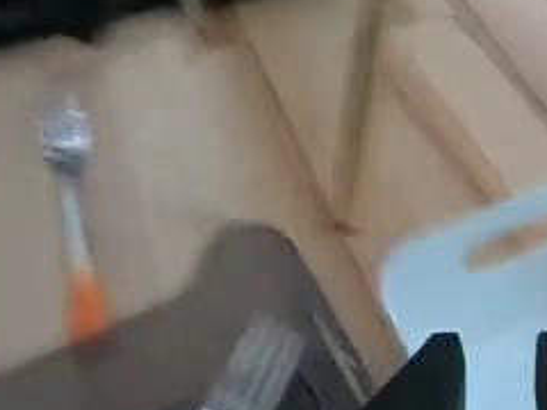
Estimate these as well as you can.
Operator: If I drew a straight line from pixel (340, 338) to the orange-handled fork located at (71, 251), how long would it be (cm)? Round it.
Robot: 20cm
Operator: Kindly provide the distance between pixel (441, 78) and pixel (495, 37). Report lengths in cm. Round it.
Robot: 6cm
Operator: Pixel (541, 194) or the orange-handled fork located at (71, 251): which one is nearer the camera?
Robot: pixel (541, 194)
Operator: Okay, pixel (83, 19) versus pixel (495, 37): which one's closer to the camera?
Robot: pixel (83, 19)
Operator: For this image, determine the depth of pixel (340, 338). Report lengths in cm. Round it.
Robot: 26cm
